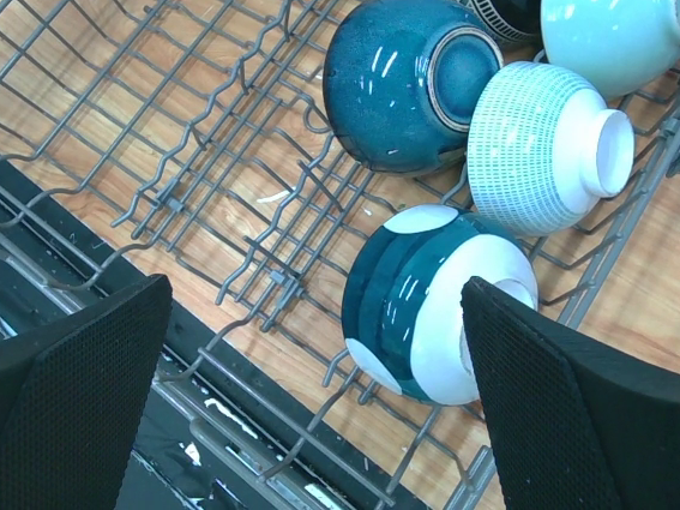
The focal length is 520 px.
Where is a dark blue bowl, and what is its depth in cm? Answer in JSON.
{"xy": [411, 57], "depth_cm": 28.8}
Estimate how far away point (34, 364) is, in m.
0.08
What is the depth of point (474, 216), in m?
0.28
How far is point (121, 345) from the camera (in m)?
0.12
